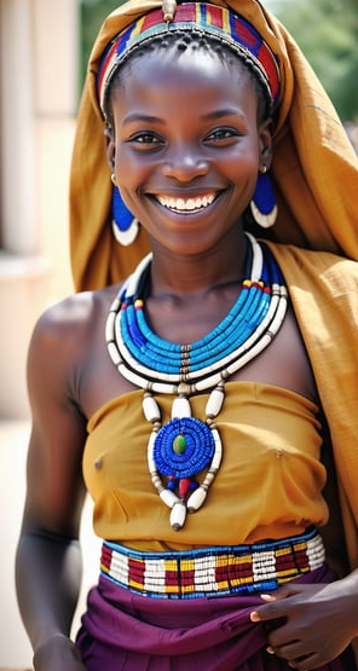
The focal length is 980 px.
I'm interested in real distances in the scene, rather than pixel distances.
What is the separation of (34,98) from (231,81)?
5.46 m

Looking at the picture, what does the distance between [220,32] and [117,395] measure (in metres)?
0.82

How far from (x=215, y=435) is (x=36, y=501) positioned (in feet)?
1.93

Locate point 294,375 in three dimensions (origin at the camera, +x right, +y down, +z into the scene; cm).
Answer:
(25, 9, 210)

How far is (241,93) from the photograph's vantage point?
6.86ft

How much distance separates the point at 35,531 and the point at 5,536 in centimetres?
301

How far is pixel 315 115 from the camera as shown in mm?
2200

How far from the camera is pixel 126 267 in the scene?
2.58 metres

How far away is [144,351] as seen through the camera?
7.26ft

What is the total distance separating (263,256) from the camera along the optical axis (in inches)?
91.4

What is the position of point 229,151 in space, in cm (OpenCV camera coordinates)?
(11, -39, 206)

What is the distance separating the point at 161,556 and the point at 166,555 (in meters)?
0.01

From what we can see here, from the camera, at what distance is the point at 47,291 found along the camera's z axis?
7676 mm

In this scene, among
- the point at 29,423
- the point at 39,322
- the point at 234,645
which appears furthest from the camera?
the point at 29,423

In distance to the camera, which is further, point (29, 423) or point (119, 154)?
point (29, 423)

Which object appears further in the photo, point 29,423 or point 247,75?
point 29,423

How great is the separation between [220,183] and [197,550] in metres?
0.77

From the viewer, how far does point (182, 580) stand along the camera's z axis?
2.01 metres

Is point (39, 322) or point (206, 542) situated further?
point (39, 322)

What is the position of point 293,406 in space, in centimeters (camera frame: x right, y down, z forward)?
(24, 15, 206)

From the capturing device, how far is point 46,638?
214 centimetres

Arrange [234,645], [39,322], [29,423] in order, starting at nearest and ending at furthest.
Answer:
[234,645], [39,322], [29,423]

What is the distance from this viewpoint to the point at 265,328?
2156mm
